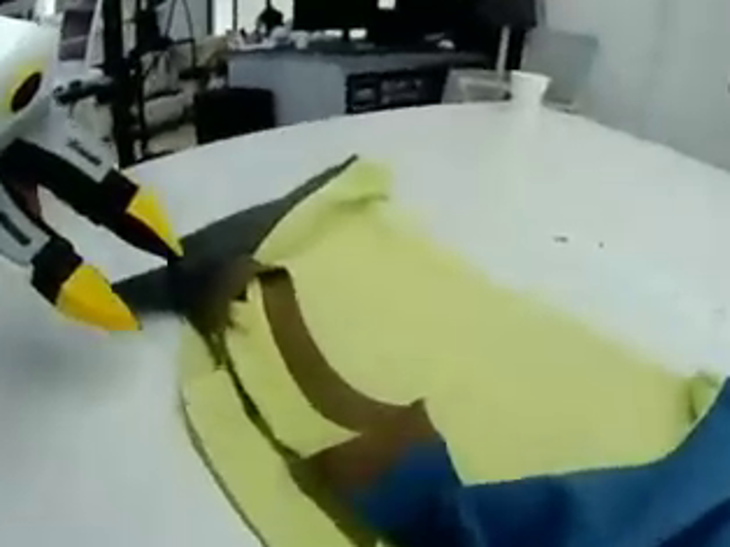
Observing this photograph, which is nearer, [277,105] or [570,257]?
[570,257]

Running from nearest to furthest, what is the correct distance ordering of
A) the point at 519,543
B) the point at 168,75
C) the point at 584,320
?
the point at 519,543 → the point at 584,320 → the point at 168,75

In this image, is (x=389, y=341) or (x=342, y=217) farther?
(x=342, y=217)

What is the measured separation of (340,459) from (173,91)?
4.845 metres

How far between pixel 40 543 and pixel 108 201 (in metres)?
0.176

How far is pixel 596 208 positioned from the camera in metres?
0.456

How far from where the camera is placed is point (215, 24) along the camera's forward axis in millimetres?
5631

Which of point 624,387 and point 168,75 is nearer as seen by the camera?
point 624,387

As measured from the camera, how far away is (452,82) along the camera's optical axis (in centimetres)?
224.6

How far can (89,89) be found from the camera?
58.9 centimetres

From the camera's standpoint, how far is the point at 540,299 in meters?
0.302

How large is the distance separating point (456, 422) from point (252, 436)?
3.59 inches

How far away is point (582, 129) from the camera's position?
0.806 meters

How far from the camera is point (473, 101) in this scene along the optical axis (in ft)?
7.292

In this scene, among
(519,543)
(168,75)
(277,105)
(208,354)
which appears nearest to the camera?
(519,543)

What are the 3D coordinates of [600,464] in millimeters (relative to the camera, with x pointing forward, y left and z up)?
(181, -100, -80)

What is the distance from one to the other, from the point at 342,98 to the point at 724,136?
1.833 metres

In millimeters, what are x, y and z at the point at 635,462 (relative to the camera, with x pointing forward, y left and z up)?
(179, -117, -80)

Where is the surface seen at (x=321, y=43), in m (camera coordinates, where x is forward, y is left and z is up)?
(2.483, 0.267, 1.263)

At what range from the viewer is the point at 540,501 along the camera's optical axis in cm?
14.6

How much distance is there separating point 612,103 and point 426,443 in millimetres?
2515

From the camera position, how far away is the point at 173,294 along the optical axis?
0.296 meters

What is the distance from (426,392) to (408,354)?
0.095 feet
